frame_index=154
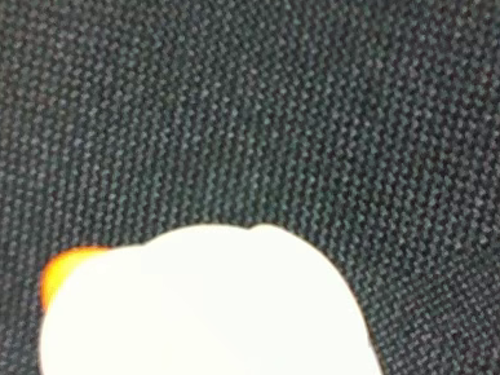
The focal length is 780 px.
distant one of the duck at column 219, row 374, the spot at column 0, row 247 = the spot at column 0, row 247
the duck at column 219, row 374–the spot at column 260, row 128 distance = 1.7 in
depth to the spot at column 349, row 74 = 5.0 in
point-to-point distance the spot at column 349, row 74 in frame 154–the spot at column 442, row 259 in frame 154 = 1.3 in
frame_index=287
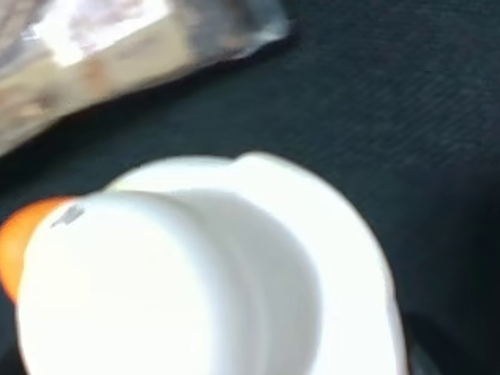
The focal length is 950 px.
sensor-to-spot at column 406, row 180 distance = 9.0 in
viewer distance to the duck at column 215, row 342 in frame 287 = 3.3 in
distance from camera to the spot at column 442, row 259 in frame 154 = 5.0 in
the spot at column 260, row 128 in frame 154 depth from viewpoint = 5.0 in
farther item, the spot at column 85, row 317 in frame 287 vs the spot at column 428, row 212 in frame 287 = the spot at column 428, row 212 in frame 287
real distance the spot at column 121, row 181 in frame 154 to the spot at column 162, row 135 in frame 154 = 0.4 in
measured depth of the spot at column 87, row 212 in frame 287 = 3.5 in
